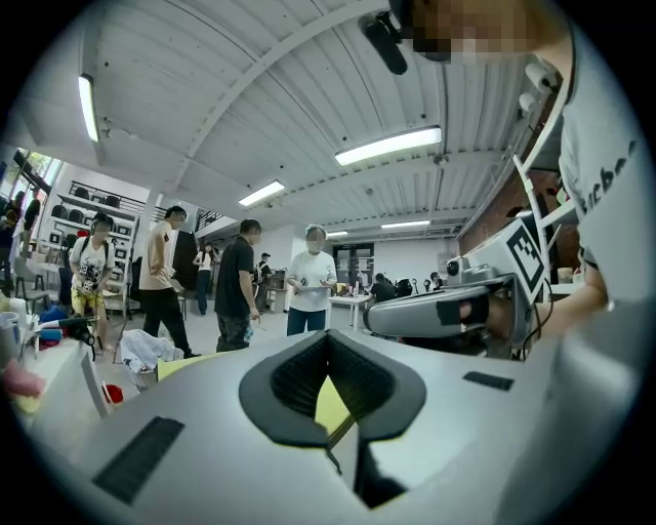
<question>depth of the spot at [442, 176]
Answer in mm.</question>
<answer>2137mm</answer>
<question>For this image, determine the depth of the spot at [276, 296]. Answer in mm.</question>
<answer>4088mm</answer>
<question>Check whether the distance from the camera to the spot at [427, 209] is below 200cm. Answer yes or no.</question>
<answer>no</answer>
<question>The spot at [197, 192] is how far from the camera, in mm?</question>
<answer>2851mm</answer>
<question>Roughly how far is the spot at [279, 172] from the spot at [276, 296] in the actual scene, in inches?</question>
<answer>121.9in</answer>
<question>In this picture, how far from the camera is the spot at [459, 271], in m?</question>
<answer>0.137m</answer>
